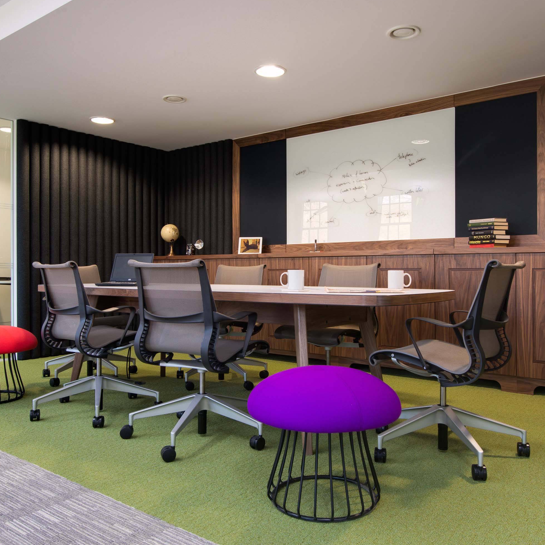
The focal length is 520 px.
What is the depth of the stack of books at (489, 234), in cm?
420.7
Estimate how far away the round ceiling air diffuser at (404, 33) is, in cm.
344.7
